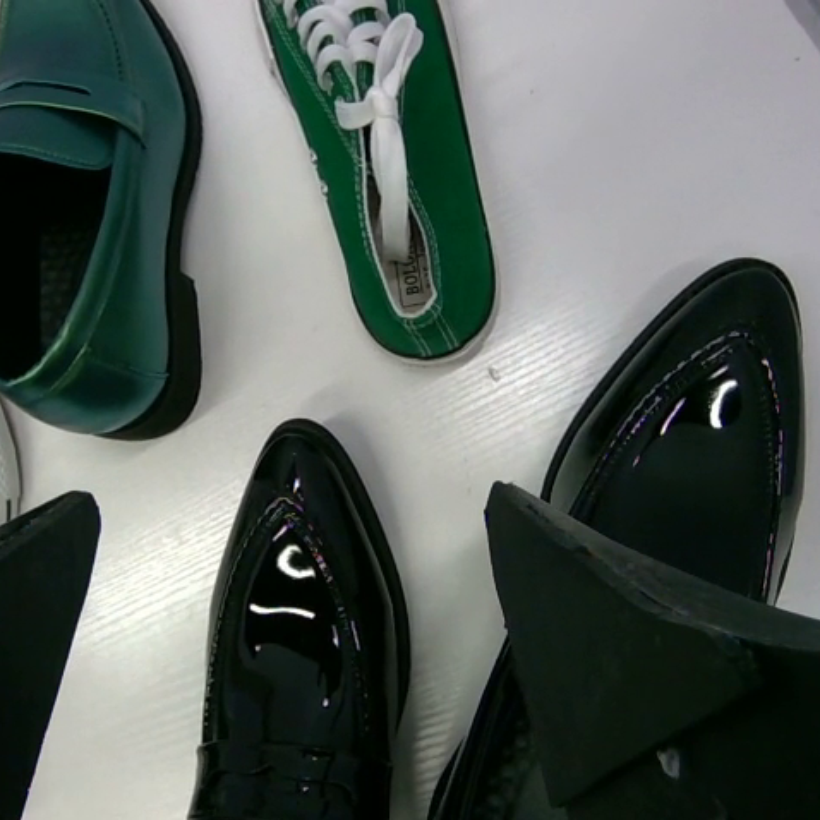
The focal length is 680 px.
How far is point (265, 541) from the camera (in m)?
0.299
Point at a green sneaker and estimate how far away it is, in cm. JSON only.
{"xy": [366, 69], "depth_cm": 27.9}
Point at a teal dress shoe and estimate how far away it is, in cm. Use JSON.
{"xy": [79, 153], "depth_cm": 30.6}
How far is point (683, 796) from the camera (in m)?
0.074
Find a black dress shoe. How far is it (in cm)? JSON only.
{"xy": [307, 668], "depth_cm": 28.1}
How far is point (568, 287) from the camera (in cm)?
32.6
